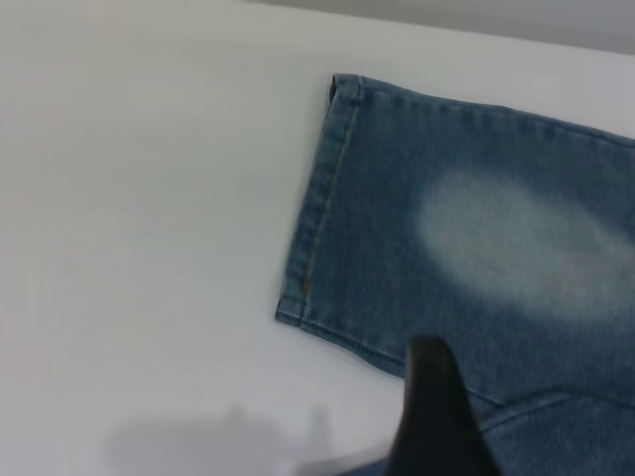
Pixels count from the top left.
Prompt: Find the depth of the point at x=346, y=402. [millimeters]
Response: 378 millimeters

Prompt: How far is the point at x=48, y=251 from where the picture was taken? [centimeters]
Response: 38.0 centimeters

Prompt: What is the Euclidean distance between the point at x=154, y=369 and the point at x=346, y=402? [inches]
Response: 4.7 inches

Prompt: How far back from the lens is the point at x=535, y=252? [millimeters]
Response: 437 millimeters

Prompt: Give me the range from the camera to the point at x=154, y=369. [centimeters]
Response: 36.5 centimeters

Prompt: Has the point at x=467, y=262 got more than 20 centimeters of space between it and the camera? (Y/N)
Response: Y

